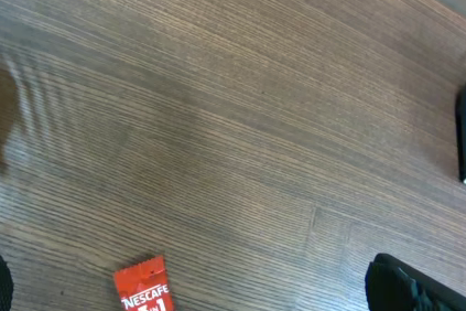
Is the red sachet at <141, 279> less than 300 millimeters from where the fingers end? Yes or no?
yes
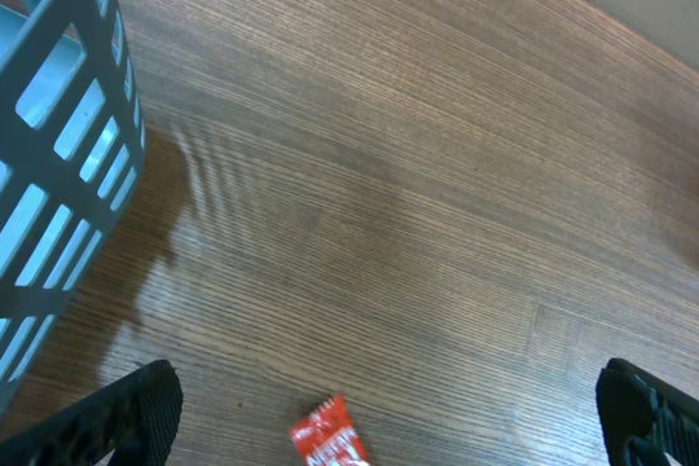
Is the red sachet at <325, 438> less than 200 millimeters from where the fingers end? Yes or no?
yes
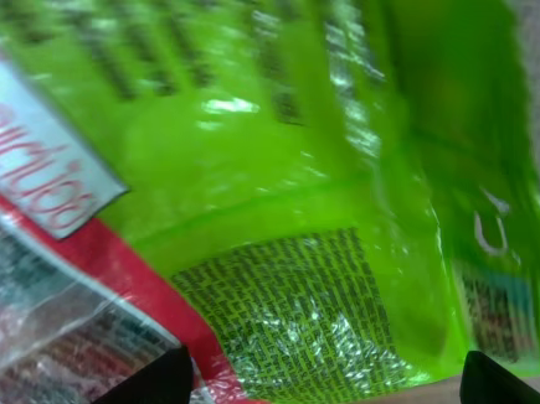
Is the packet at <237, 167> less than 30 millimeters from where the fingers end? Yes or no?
no
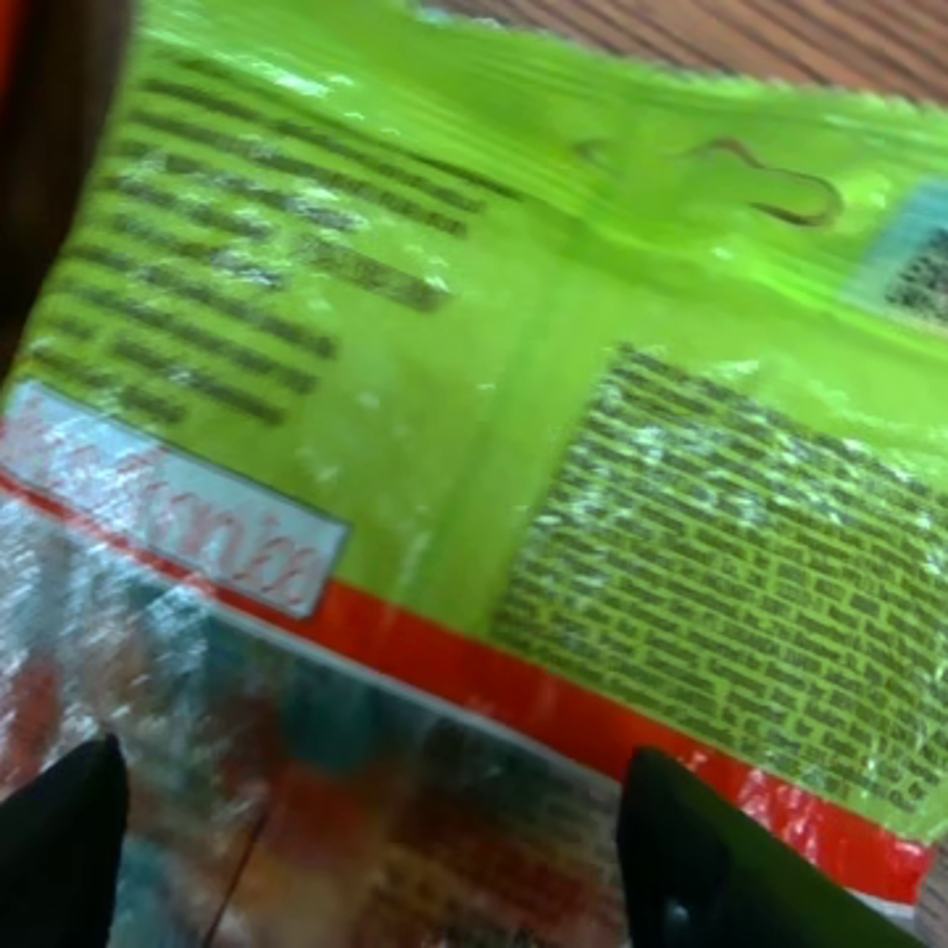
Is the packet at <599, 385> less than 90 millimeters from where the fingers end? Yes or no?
yes
